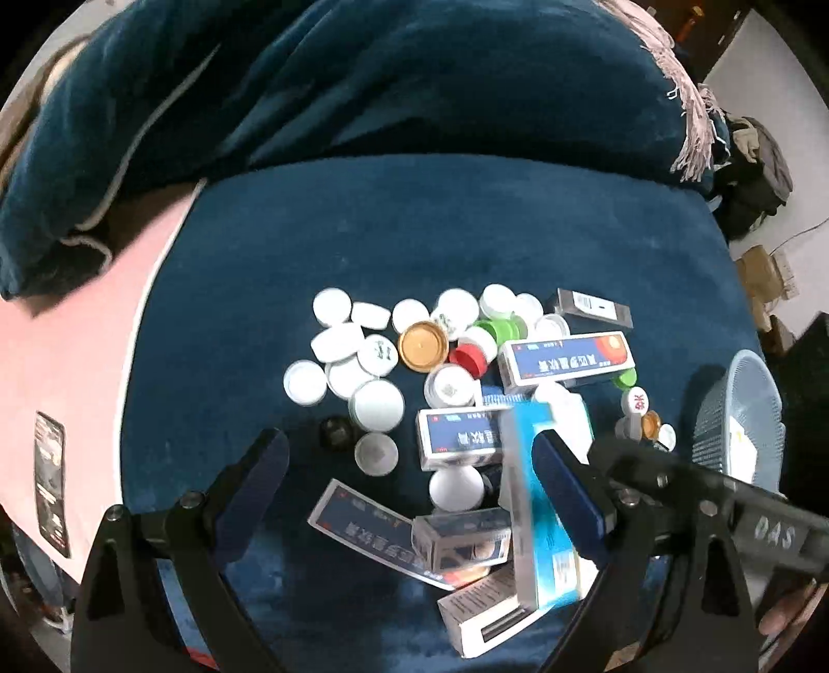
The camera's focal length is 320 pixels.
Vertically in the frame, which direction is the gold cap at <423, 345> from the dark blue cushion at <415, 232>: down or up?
down

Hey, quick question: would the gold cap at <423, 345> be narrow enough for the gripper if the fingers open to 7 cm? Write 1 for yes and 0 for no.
1

